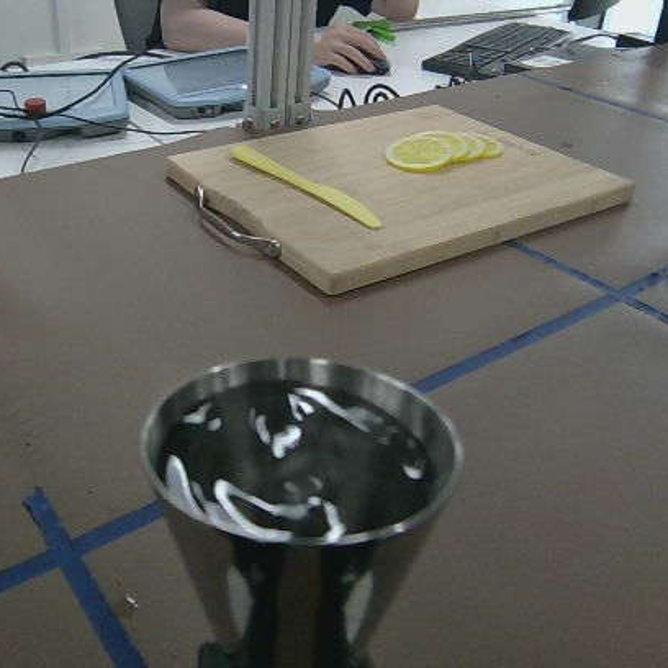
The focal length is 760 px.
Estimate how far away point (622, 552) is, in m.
0.333
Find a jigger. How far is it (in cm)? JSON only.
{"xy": [303, 475], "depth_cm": 12.8}
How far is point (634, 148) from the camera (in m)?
0.772
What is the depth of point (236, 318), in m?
0.484
